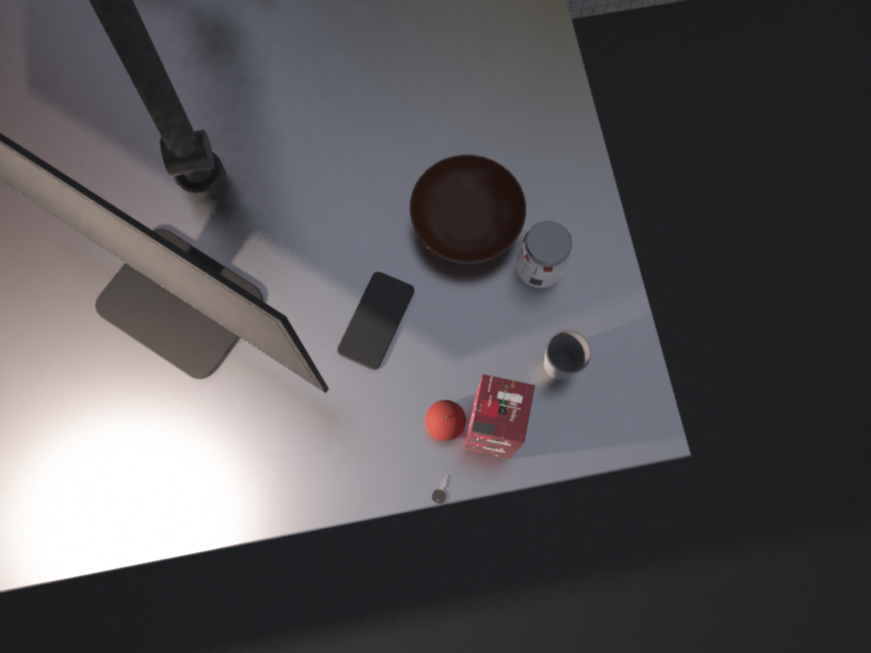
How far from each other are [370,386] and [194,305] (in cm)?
28.8

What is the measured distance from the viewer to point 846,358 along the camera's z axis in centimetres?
200.3

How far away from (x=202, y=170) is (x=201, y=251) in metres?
0.13

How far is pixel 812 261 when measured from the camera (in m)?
2.07

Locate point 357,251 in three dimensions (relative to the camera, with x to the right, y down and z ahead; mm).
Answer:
(-123, -119, 1294)

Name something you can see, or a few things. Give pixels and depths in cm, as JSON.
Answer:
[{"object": "jar", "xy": [543, 254], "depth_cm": 118.1}, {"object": "monitor", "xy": [168, 268], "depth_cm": 91.7}]

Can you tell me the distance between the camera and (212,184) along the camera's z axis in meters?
1.28

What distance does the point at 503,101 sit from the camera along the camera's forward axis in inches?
53.88

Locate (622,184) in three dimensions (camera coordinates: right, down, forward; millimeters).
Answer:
(489, -370, 2120)

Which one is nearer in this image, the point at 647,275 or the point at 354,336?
the point at 354,336

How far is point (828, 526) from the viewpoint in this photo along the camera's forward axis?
189.5 centimetres

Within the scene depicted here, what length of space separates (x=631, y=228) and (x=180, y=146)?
4.124 feet

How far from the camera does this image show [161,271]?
38.87 inches

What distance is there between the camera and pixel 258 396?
1.23 metres

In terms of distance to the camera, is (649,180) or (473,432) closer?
(473,432)

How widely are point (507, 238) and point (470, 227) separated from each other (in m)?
0.07

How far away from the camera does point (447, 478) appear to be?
47.16 inches
